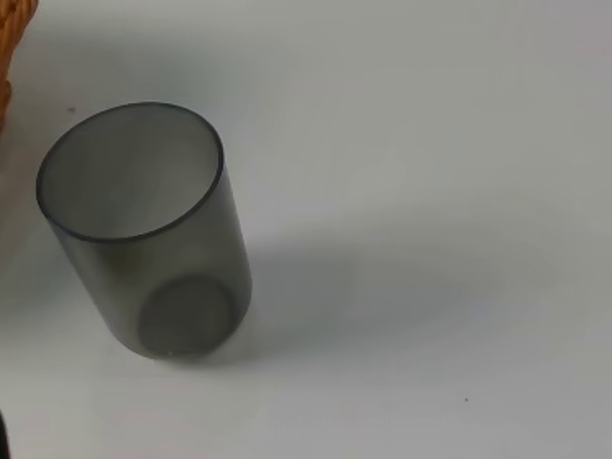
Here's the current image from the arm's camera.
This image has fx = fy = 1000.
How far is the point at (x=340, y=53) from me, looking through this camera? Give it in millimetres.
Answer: ~537 millimetres
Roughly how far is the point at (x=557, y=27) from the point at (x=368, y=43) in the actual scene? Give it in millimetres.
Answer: ~104 millimetres
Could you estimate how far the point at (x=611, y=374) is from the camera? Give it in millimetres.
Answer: ~404 millimetres
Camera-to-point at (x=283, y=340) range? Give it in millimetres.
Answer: ~429 millimetres
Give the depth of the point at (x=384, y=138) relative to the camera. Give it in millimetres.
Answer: ~495 millimetres
